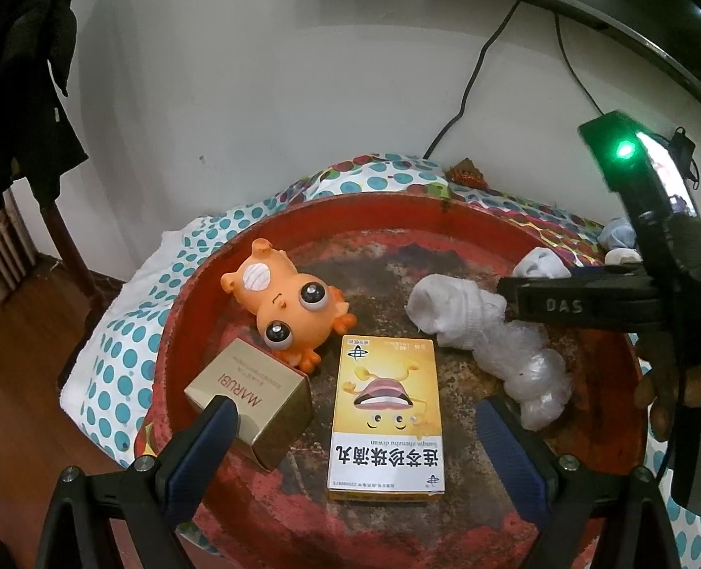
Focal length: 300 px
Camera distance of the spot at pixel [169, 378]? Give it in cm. 13.4
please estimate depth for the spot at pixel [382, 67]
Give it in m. 0.357
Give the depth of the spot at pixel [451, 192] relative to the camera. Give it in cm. 35.9
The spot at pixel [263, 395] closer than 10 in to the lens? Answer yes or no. Yes
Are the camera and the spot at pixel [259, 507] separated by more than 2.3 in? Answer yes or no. Yes
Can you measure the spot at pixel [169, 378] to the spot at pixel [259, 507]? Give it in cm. 8.1
